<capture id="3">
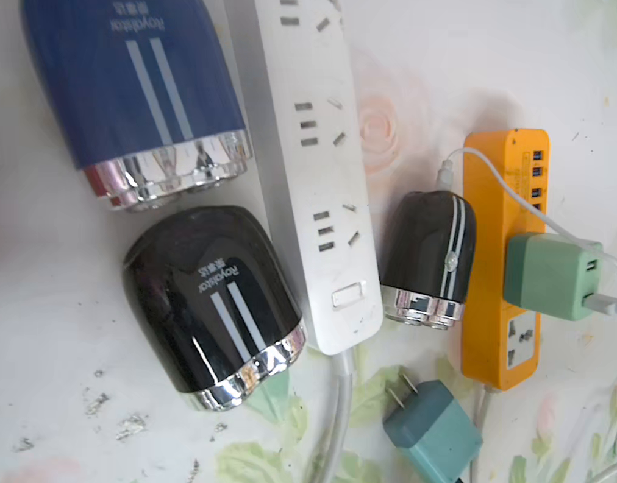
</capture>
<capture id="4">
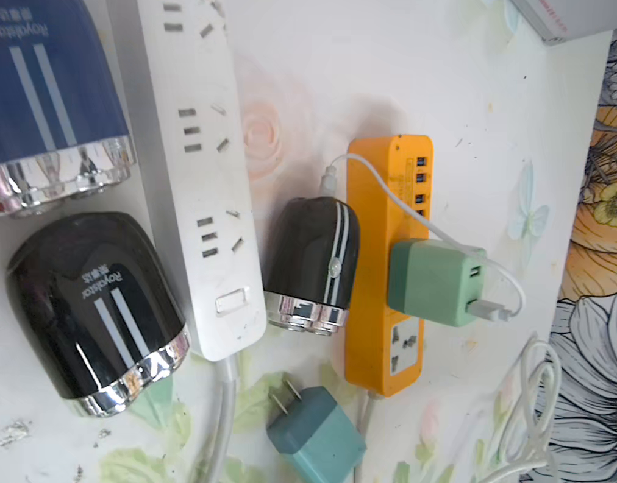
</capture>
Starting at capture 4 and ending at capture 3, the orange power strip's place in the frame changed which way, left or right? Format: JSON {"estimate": "right"}
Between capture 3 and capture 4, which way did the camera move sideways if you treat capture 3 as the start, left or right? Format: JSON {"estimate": "right"}
